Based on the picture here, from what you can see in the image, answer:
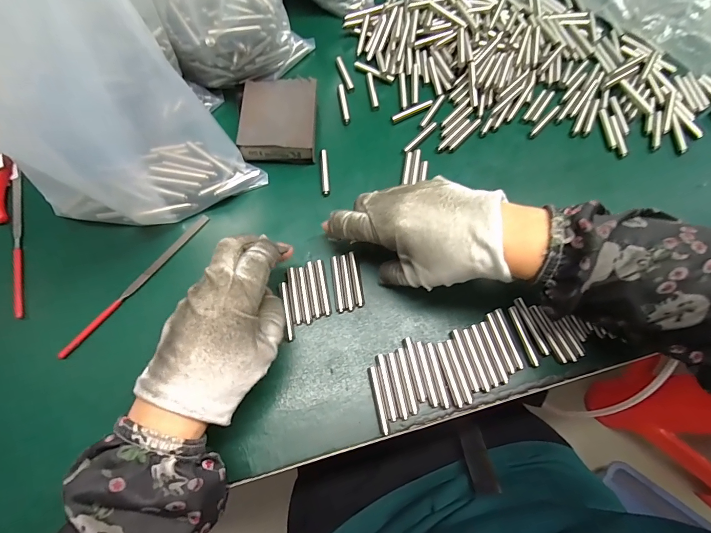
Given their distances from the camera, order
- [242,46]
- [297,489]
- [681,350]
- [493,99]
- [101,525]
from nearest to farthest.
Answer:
[101,525] → [681,350] → [242,46] → [493,99] → [297,489]

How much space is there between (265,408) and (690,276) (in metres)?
0.28

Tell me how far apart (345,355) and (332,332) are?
0.02 meters

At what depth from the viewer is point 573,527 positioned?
0.26m

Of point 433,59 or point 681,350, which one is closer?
point 681,350

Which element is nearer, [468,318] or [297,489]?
[468,318]

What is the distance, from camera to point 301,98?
35.0 cm

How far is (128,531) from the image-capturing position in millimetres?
176

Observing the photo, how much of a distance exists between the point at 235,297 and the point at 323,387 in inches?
4.09

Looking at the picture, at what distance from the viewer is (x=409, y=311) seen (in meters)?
0.30

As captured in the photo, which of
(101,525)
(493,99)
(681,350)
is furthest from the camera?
(493,99)

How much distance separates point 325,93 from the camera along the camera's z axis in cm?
39.0

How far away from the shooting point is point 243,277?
23.3 centimetres

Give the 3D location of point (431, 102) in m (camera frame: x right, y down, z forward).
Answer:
(0.080, -0.172, 0.377)

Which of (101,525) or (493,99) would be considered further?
(493,99)

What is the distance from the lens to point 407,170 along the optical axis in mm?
346

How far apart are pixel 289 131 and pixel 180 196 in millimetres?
114

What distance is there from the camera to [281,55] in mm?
369

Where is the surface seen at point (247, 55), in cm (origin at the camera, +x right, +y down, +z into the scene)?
(-10.3, -20.1, 34.1)

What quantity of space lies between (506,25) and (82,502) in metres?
0.55

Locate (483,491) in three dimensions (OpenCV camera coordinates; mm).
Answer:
(123, 216, 344)

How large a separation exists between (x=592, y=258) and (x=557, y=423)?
3.522 ft

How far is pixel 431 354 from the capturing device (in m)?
0.28
